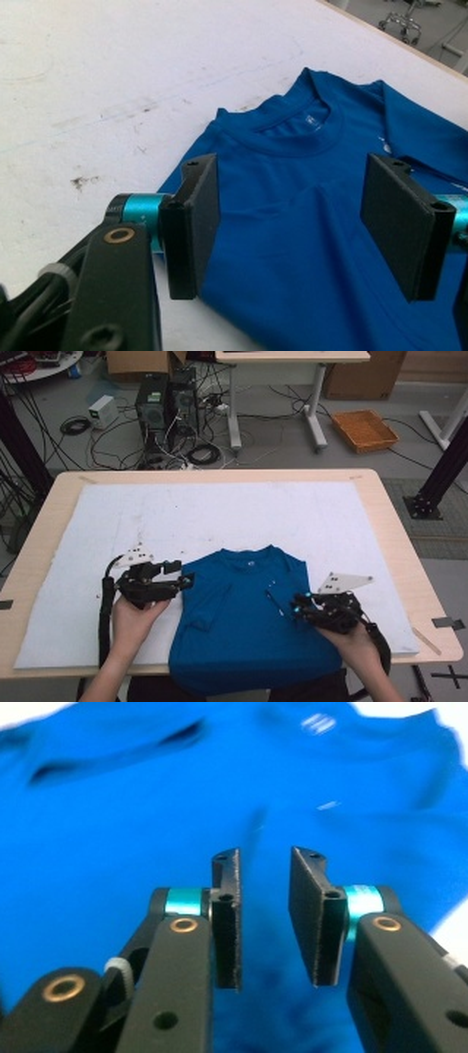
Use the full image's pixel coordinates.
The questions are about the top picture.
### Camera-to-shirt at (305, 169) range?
~21.8 cm

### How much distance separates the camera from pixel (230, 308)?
~13.8 cm

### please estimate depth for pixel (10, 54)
~24.3 cm

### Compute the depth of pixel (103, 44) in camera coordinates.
~28.0 cm

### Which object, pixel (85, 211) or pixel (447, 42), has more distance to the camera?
pixel (447, 42)

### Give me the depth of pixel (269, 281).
~15.1 cm

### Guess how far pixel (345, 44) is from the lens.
~41.9 cm

